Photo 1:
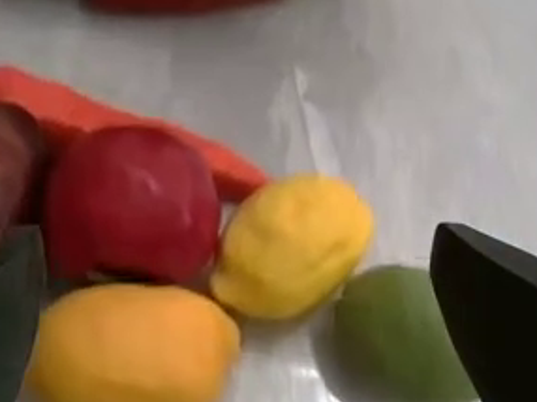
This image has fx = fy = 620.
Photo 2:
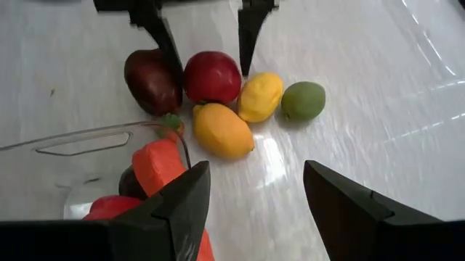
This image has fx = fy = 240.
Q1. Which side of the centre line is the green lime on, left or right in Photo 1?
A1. right

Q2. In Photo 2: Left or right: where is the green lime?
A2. right

